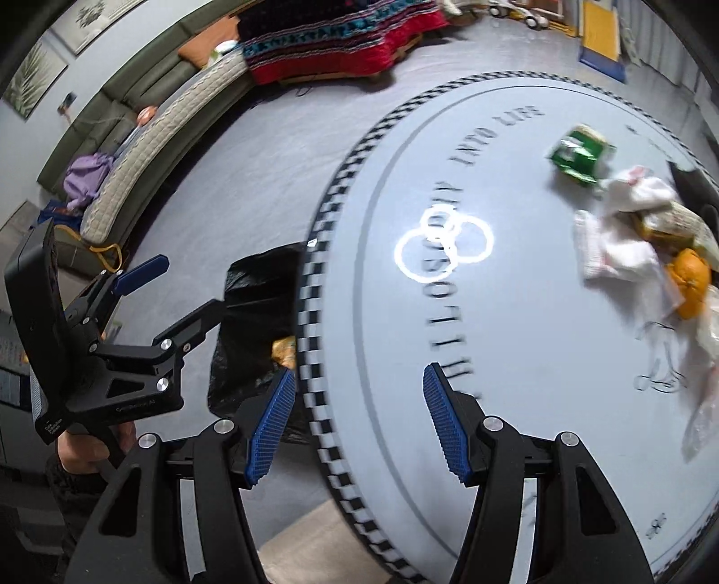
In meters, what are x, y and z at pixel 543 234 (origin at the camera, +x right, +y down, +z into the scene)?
(0.167, -0.061, 0.204)

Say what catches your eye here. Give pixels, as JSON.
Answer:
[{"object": "orange peel", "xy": [690, 283]}, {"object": "green packet", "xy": [578, 153]}]

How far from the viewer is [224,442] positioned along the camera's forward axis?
0.064 m

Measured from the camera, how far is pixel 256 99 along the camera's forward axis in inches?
54.68

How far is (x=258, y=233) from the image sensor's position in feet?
2.932

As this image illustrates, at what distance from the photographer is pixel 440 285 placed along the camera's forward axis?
21.9 centimetres

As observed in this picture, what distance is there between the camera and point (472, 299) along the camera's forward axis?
207 millimetres

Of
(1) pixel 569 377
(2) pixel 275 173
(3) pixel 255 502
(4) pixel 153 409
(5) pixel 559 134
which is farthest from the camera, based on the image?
(2) pixel 275 173

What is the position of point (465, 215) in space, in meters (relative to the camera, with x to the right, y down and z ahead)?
(0.098, -0.080, 0.232)

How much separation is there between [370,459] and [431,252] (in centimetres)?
17.9

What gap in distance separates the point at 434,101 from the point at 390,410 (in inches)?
15.15

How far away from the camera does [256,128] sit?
1208 millimetres

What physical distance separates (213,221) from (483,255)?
1116 millimetres

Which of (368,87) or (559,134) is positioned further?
(368,87)

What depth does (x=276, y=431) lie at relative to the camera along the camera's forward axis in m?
0.087

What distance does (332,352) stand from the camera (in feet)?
0.744

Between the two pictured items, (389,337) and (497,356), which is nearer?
(497,356)

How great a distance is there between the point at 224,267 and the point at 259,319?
0.401 meters
